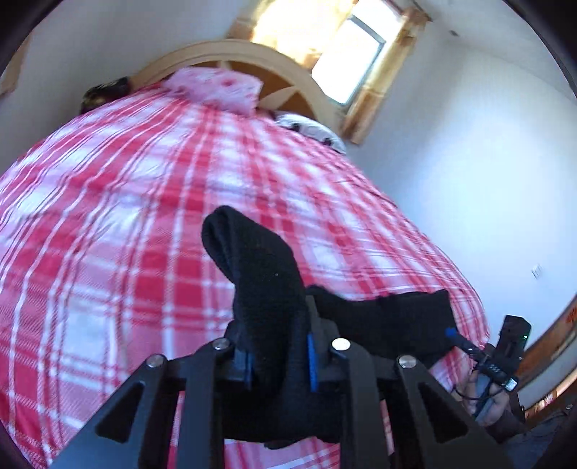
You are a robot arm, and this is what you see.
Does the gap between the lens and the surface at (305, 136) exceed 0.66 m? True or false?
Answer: true
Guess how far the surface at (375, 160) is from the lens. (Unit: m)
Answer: roughly 1.96 m
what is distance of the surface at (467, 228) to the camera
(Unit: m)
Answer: roughly 1.22 m
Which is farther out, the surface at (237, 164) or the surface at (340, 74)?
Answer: the surface at (340, 74)
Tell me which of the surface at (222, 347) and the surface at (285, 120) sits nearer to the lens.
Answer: the surface at (222, 347)
